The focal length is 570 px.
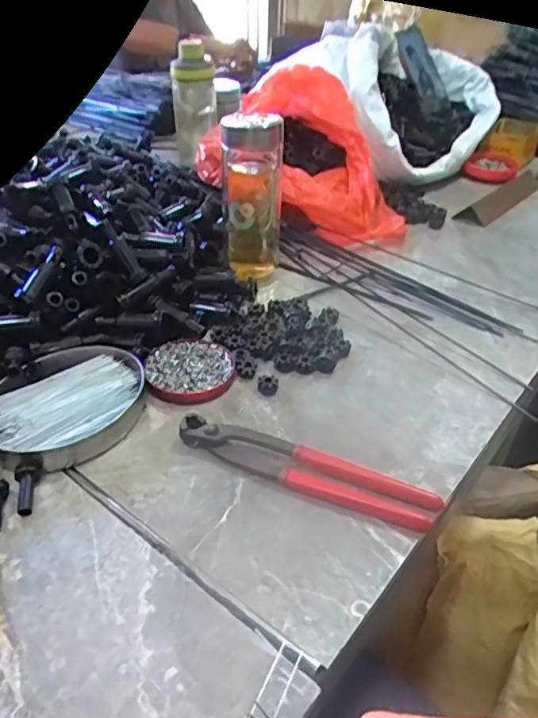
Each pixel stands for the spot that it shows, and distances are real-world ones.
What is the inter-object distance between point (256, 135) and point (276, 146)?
0.085ft

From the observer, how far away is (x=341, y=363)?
0.544 m

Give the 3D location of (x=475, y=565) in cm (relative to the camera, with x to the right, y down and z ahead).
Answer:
(20.0, 19.9, 54.8)

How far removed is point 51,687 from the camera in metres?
0.308

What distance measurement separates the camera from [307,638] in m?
0.333

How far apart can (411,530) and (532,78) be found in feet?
3.472

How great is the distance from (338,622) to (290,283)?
1.323 ft

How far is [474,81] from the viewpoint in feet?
3.377

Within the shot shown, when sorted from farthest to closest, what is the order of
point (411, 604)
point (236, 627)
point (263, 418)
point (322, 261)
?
point (322, 261) > point (411, 604) > point (263, 418) > point (236, 627)

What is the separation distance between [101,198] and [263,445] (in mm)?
330

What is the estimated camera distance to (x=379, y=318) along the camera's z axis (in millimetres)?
602

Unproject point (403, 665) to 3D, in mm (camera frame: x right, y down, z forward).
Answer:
(144, 327, 606)

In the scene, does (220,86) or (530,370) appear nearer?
(530,370)

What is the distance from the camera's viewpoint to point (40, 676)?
31.2cm

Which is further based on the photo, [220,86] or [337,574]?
[220,86]

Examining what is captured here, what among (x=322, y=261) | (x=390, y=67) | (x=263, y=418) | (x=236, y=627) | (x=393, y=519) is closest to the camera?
(x=236, y=627)

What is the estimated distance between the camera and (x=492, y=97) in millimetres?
988

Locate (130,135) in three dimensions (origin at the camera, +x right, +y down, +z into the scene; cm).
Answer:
(-24.7, -39.9, 101.3)

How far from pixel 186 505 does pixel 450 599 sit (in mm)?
331

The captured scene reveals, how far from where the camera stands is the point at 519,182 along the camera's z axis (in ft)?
2.988

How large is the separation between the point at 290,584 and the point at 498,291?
1.462 ft

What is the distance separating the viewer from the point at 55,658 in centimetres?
32.0

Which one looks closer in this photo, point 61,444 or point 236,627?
point 236,627
